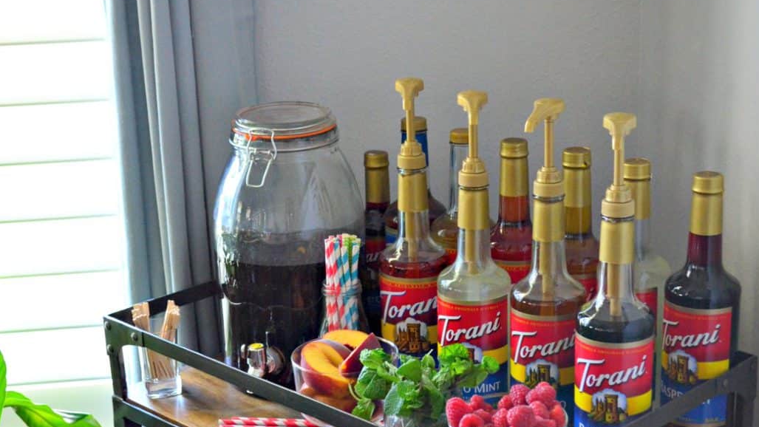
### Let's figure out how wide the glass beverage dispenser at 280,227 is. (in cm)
about 16.7 cm

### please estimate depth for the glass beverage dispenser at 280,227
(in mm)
about 1789 mm

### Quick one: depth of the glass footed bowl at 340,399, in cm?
about 166.8 cm

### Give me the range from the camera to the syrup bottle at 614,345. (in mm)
about 1522 mm

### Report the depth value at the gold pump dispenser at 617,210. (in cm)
about 148.9 cm

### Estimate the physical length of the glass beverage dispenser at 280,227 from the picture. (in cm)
about 31.3 cm

